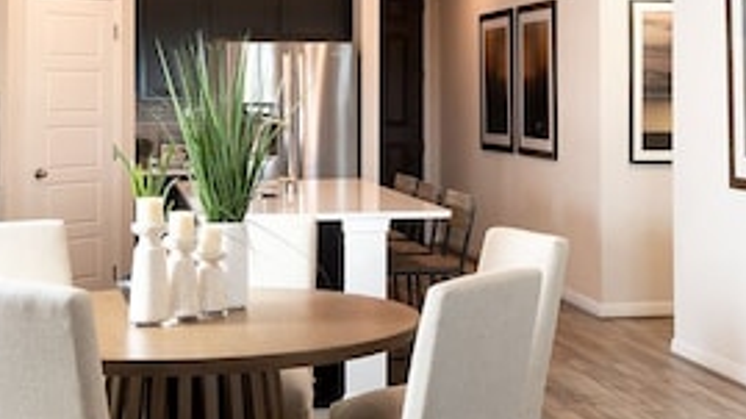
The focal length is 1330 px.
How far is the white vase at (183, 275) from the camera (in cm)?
361.9
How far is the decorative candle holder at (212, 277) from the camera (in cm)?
369.1
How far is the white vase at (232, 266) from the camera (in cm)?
378.5
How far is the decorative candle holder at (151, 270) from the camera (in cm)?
354.9
